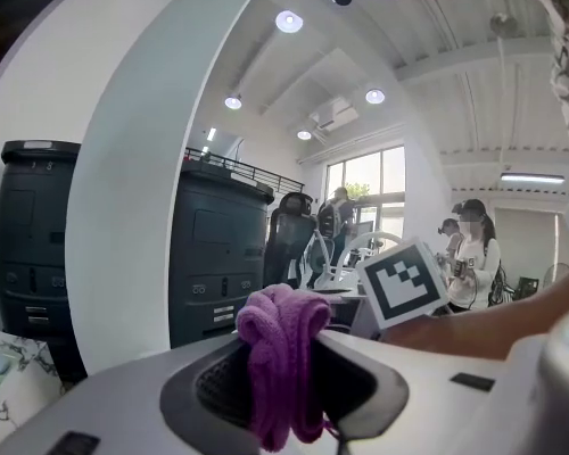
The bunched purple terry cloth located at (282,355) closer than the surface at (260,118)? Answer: Yes.
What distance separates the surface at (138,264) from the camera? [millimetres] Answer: The camera is 264 millimetres from the surface at (138,264).
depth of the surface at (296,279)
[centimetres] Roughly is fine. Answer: Approximately 134 centimetres.
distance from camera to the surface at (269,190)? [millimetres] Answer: That's 800 millimetres.
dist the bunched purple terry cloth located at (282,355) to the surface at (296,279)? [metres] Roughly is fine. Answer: 1.31 metres or so.
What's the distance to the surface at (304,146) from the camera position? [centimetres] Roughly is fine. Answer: About 710 centimetres from the camera.
